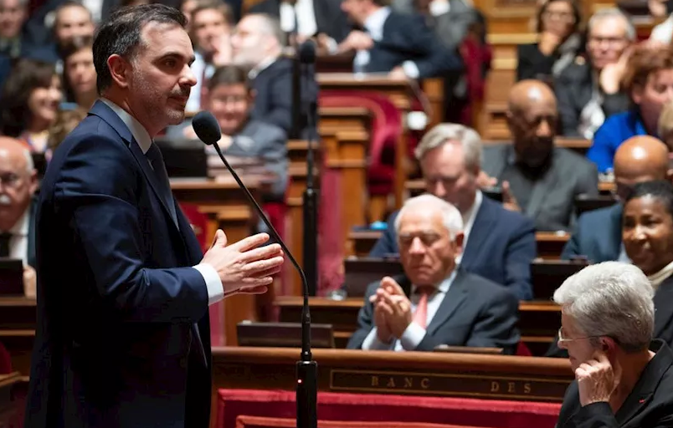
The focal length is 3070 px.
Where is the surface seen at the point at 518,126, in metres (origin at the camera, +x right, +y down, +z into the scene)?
(0.69, -0.33, 11.71)

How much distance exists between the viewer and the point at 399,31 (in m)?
17.0

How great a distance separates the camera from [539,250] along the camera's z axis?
10.8 metres

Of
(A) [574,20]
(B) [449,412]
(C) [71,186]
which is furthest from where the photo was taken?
(A) [574,20]

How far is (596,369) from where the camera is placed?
5793 millimetres

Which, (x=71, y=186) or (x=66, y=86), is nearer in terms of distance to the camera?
(x=71, y=186)

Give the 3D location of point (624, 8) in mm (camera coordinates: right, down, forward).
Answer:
(1737, -1238, 18551)

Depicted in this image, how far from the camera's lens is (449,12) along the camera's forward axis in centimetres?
1806

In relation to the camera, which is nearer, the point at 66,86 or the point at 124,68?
the point at 124,68

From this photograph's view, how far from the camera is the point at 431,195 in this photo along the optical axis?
30.3 feet

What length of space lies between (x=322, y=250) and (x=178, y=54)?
8705 millimetres

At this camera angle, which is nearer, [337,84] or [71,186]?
[71,186]

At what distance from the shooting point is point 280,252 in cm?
477

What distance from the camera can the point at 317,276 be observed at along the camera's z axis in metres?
11.6

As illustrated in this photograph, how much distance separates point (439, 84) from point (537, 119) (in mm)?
5572

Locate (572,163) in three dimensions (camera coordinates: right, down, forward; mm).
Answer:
(890, -190, 11577)

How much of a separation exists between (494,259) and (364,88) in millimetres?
5745

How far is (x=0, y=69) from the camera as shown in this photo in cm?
1503

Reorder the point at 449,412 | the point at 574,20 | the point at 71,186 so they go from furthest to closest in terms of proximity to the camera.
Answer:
the point at 574,20, the point at 449,412, the point at 71,186

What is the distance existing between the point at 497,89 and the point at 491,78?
126 millimetres

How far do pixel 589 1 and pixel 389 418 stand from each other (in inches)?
552

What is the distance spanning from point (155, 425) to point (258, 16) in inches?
391

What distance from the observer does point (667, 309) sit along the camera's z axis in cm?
779
